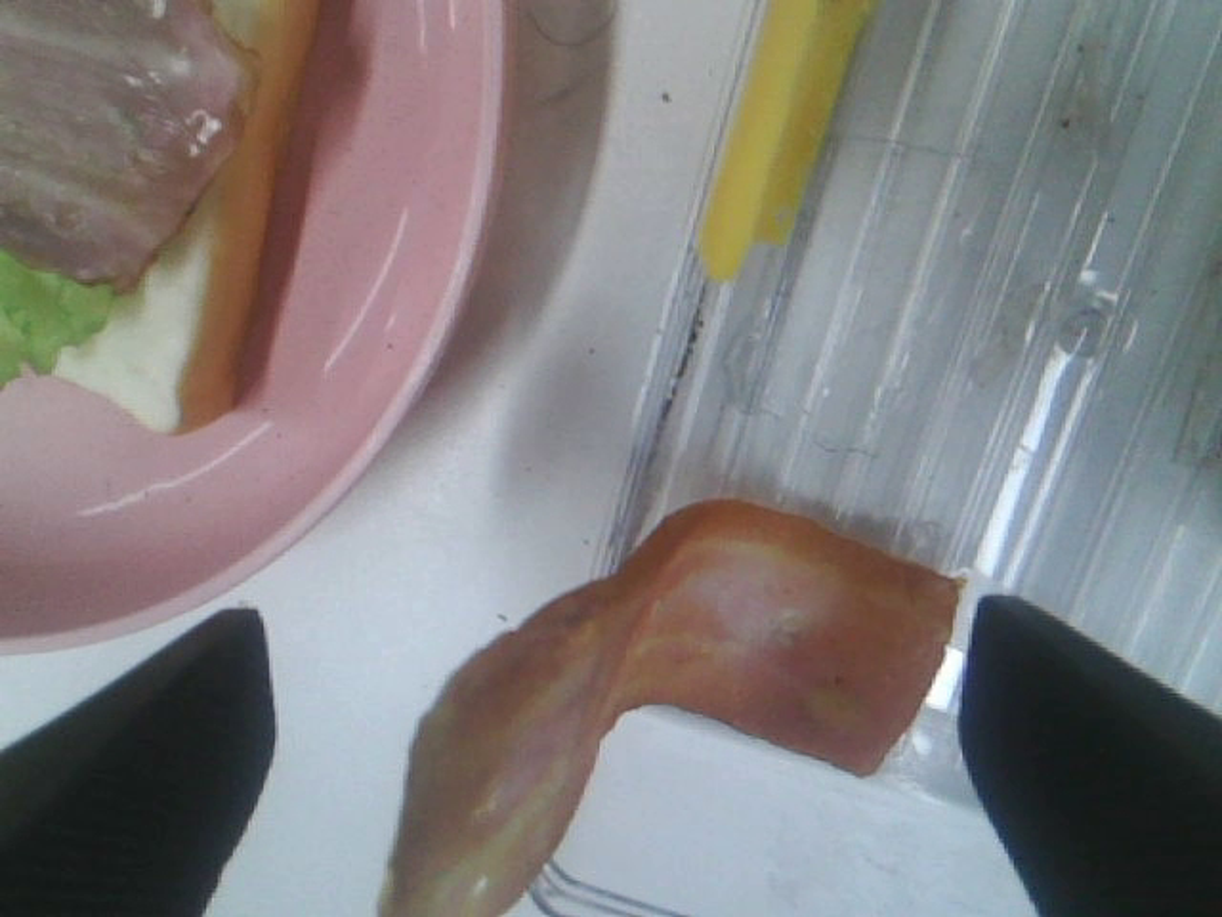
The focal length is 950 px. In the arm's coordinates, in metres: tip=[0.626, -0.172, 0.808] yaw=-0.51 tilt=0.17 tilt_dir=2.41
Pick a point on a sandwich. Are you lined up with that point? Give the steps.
Sandwich: at (142, 153)
Going straight down, the gripper lands at: (613, 666)
Gap right in the image ~ -0.079 m
Gap up in the image ~ 0.059 m
Image right, in the arm's axes = (cos(yaw), sin(yaw)) = (cos(-0.51), sin(-0.51)) = (0.873, -0.488)
Image up, in the arm's axes = (-sin(yaw), cos(yaw)) = (0.488, 0.873)
Move = gap right * image right + gap up * image up = -0.079 * (0.873, -0.488) + 0.059 * (0.488, 0.873) = (-0.040, 0.090) m
Goal = tip + move = (0.626, -0.172) + (-0.040, 0.090) = (0.586, -0.082) m
Distance to move = sqrt((-0.040)**2 + 0.090**2) = 0.098 m
Lined up (within 0.02 m)? 0.098 >= 0.02, so no
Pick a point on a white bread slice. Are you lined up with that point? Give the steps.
White bread slice: at (163, 358)
Going straight down, the gripper lands at: (613, 666)
Gap right in the image ~ -0.081 m
Gap up in the image ~ 0.026 m
Image right, in the arm's axes = (cos(yaw), sin(yaw)) = (cos(-0.51), sin(-0.51)) = (0.873, -0.488)
Image up, in the arm's axes = (-sin(yaw), cos(yaw)) = (0.488, 0.873)
Move = gap right * image right + gap up * image up = -0.081 * (0.873, -0.488) + 0.026 * (0.488, 0.873) = (-0.058, 0.062) m
Goal = tip + move = (0.626, -0.172) + (-0.058, 0.062) = (0.568, -0.110) m
Distance to move = sqrt((-0.058)**2 + 0.062**2) = 0.085 m
Lined up (within 0.02 m)? 0.085 >= 0.02, so no
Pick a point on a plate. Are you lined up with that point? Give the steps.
Plate: at (128, 524)
Going straight down, the gripper lands at: (613, 666)
Gap right in the image ~ -0.099 m
Gap up in the image ~ -0.010 m (as if seen from straight overhead; perspective puts the point's pixel above the landing spot)
Image right, in the arm's axes = (cos(yaw), sin(yaw)) = (cos(-0.51), sin(-0.51)) = (0.873, -0.488)
Image up, in the arm's axes = (-sin(yaw), cos(yaw)) = (0.488, 0.873)
Move = gap right * image right + gap up * image up = -0.099 * (0.873, -0.488) + (-0.010) * (0.488, 0.873) = (-0.091, 0.040) m
Goal = tip + move = (0.626, -0.172) + (-0.091, 0.040) = (0.535, -0.132) m
Distance to move = sqrt((-0.091)**2 + 0.040**2) = 0.099 m
Lined up (within 0.02 m)? 0.099 >= 0.02, so no
